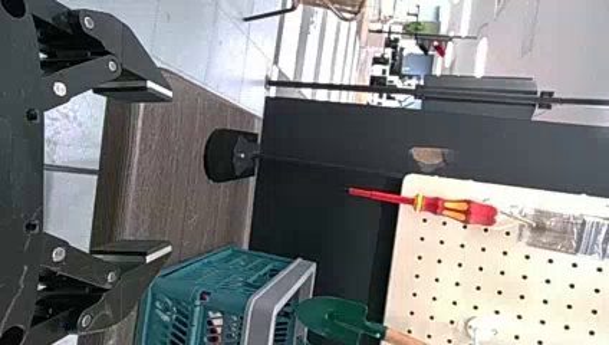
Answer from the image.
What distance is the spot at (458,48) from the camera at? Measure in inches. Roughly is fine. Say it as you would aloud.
One hundred forty-nine inches.
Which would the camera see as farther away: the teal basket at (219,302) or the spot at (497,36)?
The spot at (497,36).
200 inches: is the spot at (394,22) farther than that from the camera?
No.
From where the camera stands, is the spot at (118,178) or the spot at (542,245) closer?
The spot at (118,178).
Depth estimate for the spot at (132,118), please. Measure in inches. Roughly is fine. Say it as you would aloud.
Twelve inches.
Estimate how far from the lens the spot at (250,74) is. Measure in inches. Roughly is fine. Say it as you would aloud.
Seventy-six inches.
